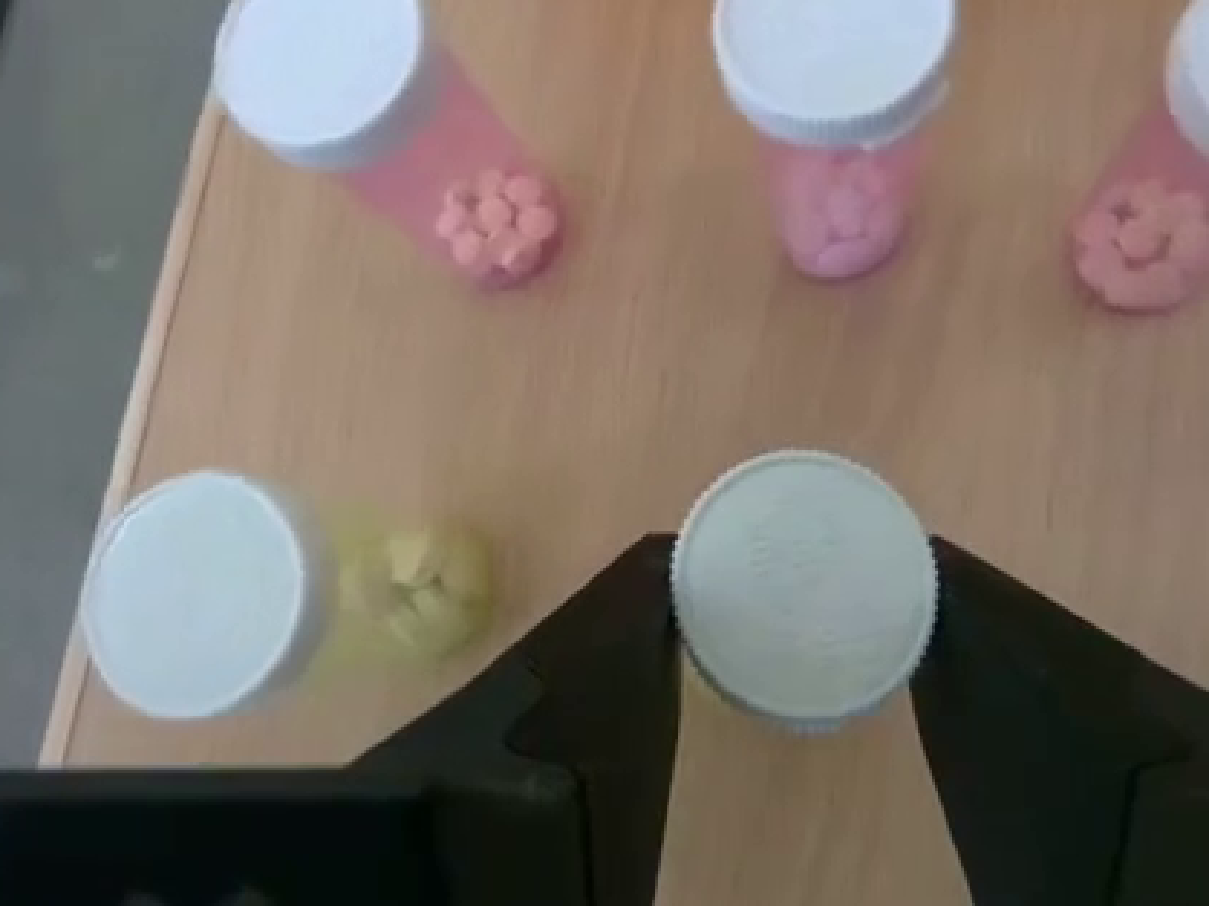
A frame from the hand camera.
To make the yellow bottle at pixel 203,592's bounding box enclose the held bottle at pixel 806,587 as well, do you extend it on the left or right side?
Right
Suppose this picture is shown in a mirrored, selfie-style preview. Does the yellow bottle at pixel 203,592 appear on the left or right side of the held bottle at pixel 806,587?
Right
